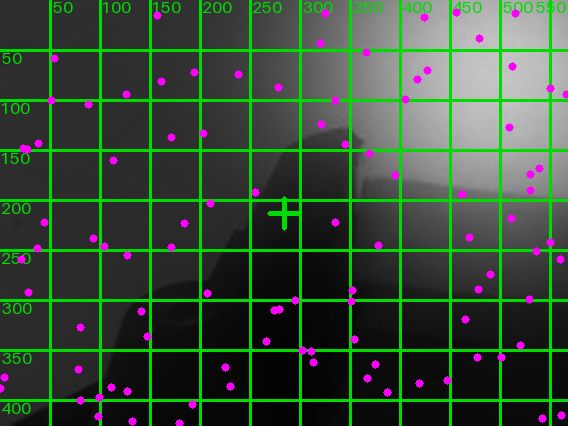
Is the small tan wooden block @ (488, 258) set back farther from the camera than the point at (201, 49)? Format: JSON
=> {"answer": false}
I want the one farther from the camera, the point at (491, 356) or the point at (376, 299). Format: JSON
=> {"answer": "point at (491, 356)"}
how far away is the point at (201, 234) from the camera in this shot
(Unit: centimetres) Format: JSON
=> {"answer_cm": 20.3}
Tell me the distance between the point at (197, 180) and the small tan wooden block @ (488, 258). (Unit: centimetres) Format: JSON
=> {"answer_cm": 13.4}
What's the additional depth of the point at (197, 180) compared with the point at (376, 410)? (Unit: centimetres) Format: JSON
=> {"answer_cm": 5.0}
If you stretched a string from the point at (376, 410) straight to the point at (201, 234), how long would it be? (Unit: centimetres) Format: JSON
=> {"answer_cm": 7.0}
